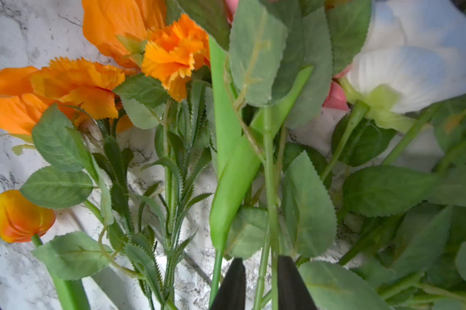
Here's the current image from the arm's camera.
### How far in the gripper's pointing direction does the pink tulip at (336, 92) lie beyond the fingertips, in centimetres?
7.2 cm.

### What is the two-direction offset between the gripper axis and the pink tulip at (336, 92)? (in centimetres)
Right 5.0 cm; up 6.4 cm.

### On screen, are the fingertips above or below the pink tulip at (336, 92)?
Below.

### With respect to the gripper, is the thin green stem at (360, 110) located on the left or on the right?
Right.

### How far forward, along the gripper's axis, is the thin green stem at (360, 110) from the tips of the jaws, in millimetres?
68 mm.

